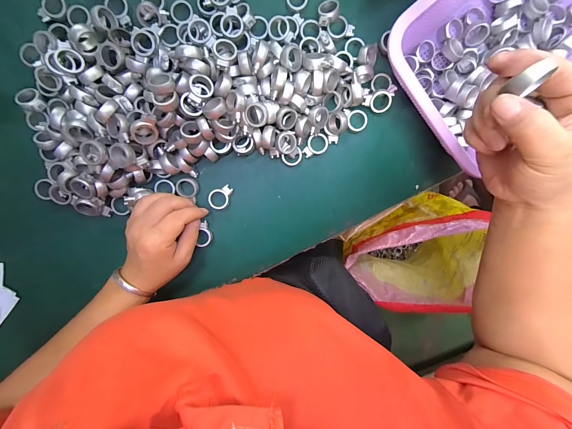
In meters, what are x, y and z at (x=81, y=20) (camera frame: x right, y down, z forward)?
(-0.234, -0.222, 0.297)

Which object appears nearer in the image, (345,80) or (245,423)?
(245,423)

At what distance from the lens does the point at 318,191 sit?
34.6 centimetres

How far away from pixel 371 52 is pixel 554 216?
0.827ft

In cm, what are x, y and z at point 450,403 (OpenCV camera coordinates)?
(12.3, 14.1, 19.4)

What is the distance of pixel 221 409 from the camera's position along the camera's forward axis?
153mm

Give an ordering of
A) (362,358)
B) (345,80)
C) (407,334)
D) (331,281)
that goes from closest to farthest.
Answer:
(362,358), (345,80), (331,281), (407,334)

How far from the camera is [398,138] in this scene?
34.1cm

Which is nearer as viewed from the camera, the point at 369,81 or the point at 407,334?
the point at 369,81

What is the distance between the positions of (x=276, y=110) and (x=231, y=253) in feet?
0.631

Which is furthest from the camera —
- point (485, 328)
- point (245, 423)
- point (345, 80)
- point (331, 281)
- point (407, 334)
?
point (407, 334)

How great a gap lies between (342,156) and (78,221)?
0.368 m

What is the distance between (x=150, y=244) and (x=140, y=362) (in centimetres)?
11.8

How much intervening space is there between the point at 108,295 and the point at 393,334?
3.498 feet

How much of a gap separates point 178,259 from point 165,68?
20.9cm

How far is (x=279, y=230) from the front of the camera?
35.5cm

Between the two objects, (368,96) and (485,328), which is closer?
(485,328)

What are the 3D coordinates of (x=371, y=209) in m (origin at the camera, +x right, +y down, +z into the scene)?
(0.116, -0.007, 0.352)

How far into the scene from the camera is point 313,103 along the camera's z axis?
1.003 ft

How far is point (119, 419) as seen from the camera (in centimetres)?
16.5

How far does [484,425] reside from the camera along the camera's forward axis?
17.6 cm

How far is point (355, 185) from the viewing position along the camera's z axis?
0.347 meters

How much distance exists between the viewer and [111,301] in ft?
0.986
